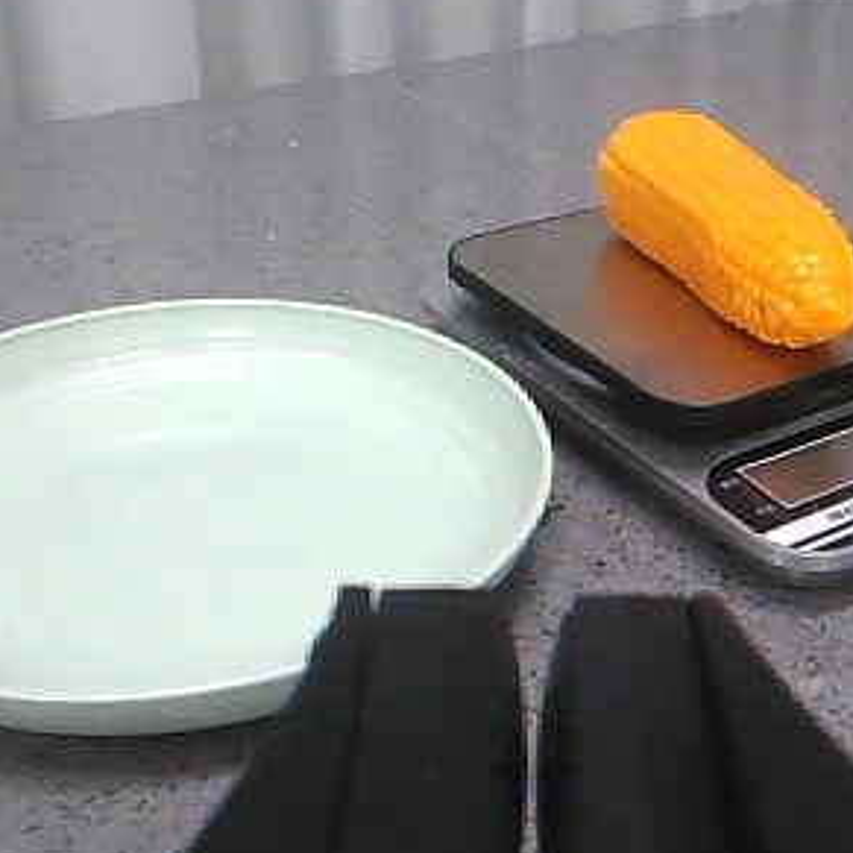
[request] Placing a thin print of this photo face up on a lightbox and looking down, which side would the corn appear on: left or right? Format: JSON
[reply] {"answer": "right"}
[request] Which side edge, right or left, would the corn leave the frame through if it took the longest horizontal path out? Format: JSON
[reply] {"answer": "left"}
